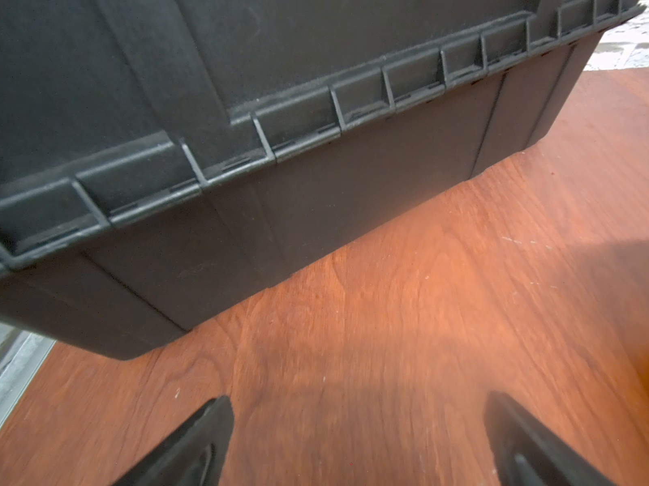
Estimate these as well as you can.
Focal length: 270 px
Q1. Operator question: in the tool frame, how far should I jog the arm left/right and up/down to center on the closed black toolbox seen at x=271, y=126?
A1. In the gripper's own frame, pointing the fingers straight at the closed black toolbox seen at x=271, y=126 calls for a shift of 3.4 cm left and 8.0 cm up.

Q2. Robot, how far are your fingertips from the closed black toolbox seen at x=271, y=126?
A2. The closed black toolbox seen at x=271, y=126 is 10.1 cm away.

